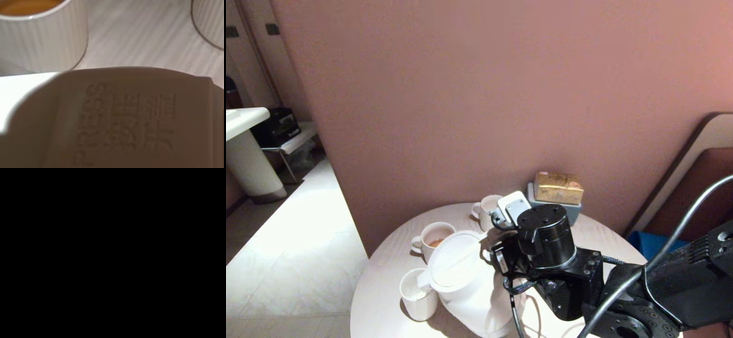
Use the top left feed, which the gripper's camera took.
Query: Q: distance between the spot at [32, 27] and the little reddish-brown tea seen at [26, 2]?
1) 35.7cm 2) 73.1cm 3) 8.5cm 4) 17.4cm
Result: 3) 8.5cm
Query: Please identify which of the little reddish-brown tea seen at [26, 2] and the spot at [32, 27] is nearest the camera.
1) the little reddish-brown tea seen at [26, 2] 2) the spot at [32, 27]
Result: 2) the spot at [32, 27]
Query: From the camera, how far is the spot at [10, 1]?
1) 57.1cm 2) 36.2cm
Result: 2) 36.2cm
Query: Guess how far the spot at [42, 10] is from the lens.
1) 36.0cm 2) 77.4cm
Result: 1) 36.0cm
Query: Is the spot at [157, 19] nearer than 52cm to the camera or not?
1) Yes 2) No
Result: 1) Yes
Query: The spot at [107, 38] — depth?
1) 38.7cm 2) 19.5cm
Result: 1) 38.7cm
